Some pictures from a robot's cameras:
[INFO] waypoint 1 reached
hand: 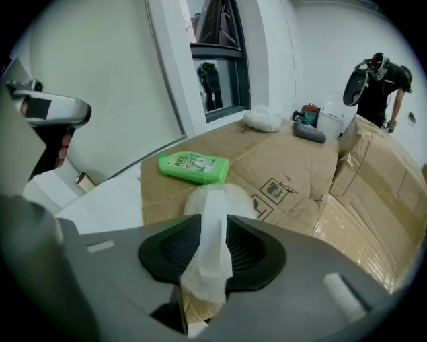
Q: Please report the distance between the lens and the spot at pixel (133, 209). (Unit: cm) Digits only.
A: 28.5
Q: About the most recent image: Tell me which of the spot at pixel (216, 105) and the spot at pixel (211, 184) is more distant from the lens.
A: spot at pixel (216, 105)
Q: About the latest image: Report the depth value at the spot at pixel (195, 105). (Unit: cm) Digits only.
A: 48.4
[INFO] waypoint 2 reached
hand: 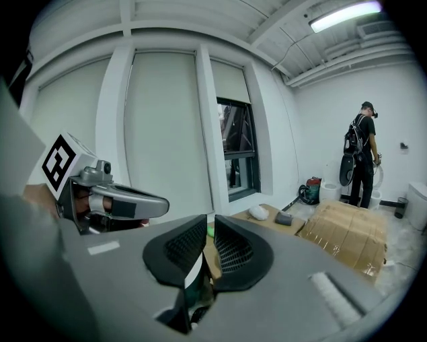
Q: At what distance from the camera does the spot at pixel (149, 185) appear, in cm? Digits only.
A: 87.7
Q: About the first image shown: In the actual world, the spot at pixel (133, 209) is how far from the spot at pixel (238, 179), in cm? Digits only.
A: 35.9
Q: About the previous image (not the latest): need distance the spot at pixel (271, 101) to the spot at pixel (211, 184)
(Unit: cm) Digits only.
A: 115.5
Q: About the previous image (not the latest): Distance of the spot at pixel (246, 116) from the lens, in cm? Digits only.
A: 42.1
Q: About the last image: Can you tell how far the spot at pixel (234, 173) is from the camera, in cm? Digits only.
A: 165.6
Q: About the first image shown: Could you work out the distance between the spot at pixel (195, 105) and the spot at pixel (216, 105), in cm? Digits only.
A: 77.3
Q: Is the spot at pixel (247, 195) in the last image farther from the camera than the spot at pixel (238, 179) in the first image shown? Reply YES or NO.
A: YES
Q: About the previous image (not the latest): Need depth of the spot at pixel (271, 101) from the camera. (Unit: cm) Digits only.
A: 84.9
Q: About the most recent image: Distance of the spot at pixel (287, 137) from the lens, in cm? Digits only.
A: 145.6
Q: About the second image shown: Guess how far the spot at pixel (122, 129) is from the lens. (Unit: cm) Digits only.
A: 71.7
